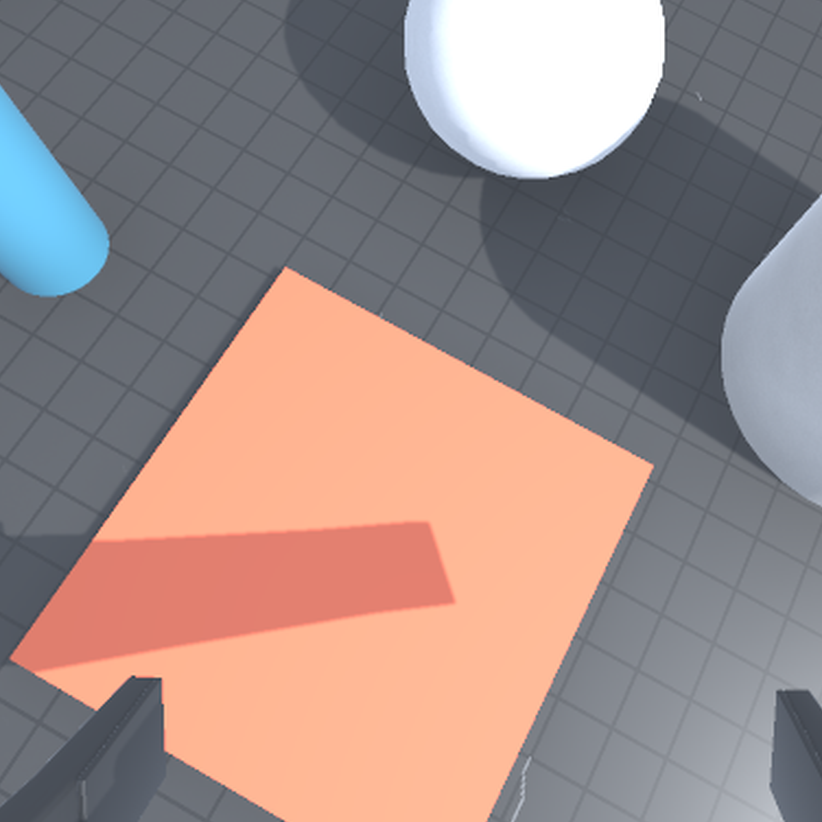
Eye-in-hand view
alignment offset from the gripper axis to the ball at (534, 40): Right by 1.1 cm / up by 11.6 cm
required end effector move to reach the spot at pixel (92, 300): Left by 10.2 cm / up by 5.6 cm / forward by 9.8 cm
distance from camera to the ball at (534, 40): 19.4 cm
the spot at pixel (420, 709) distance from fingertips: 6.6 cm
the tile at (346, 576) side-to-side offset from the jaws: Left by 3.3 cm
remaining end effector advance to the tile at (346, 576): 6.8 cm
